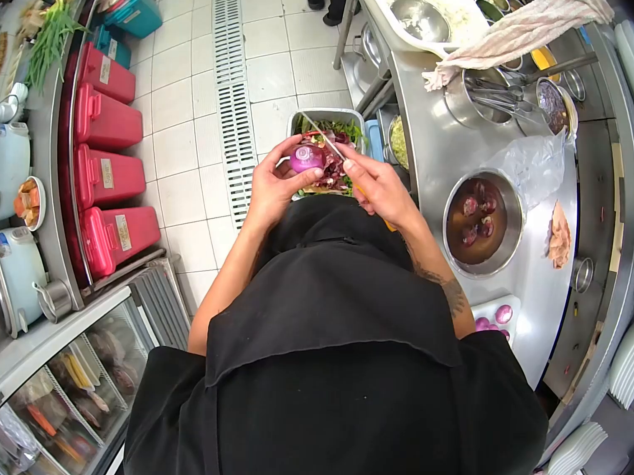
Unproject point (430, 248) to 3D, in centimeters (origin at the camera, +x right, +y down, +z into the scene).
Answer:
(16.5, 1.4, 35.0)

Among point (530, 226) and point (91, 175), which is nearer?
point (530, 226)

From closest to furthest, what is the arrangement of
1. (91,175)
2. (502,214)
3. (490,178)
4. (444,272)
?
(444,272) < (490,178) < (502,214) < (91,175)

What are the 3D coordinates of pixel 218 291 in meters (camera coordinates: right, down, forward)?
(-0.147, 0.080, 0.360)

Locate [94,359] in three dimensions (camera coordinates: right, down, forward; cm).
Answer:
(-88.0, 47.8, 64.5)

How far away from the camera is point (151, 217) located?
1333mm

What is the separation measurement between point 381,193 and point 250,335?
23.0 centimetres

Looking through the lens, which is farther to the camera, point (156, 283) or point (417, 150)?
point (156, 283)

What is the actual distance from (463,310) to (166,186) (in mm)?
1590

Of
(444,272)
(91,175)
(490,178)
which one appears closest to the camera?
(444,272)

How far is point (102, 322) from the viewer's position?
2.787ft

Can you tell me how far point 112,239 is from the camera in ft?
2.843

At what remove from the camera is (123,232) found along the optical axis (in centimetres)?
101.1

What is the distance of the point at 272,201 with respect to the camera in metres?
0.358

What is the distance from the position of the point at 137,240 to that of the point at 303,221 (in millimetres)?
1110

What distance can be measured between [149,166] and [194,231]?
20.94 inches

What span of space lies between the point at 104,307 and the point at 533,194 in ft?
4.786

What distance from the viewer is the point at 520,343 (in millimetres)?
657

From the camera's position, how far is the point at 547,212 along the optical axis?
1.836 ft

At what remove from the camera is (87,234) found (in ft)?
2.653

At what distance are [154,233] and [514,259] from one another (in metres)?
1.711

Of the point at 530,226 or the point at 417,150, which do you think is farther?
the point at 530,226

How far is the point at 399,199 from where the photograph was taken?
1.096 ft
